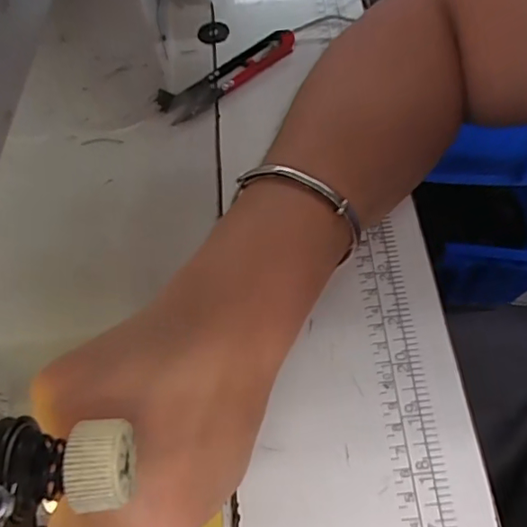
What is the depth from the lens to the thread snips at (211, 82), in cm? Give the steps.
Edges: (159, 110), (295, 41)
Actual span parallel to the image plane ≈ 10.2 cm
Span in the image = √((295 − 159)² + (110 − 41)²) = 153 px
Focal length ≈ 540 px
Depth = focal length × actual span ÷ span in the image = 540 × 10.2 ÷ 153 = 36.0 cm
